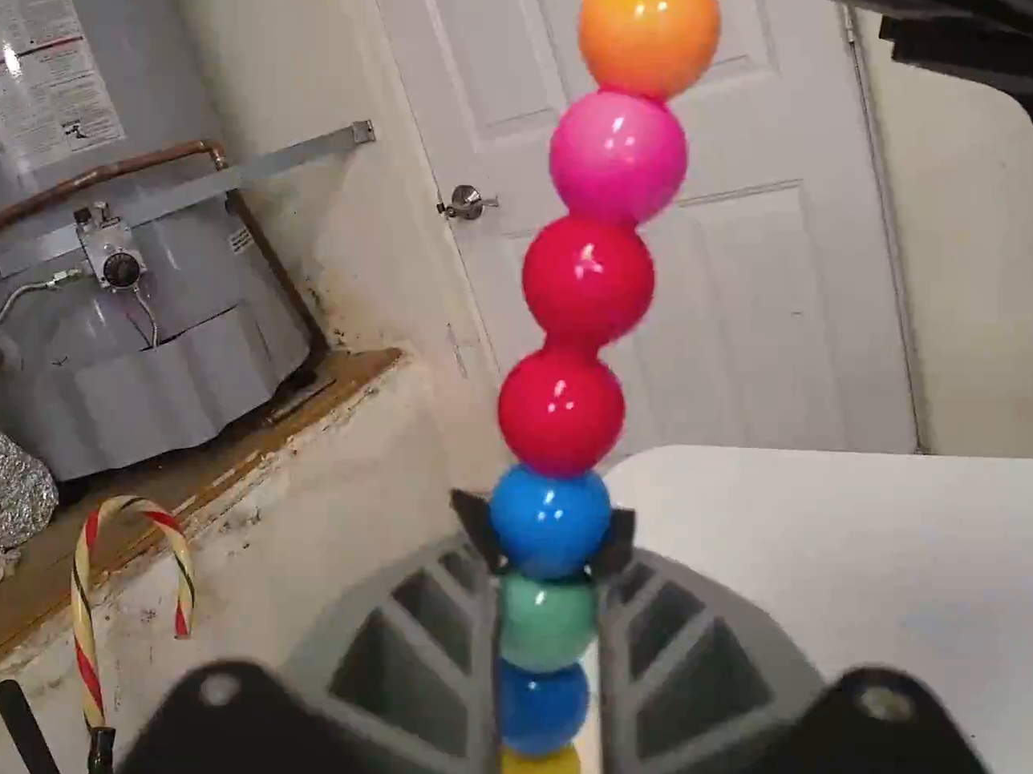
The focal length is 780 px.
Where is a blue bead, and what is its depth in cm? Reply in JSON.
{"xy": [548, 522], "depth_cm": 11.6}
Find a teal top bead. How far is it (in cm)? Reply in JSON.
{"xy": [548, 616], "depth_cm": 11.8}
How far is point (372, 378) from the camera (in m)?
1.581
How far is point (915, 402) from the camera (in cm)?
126.2
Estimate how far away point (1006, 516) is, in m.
0.422
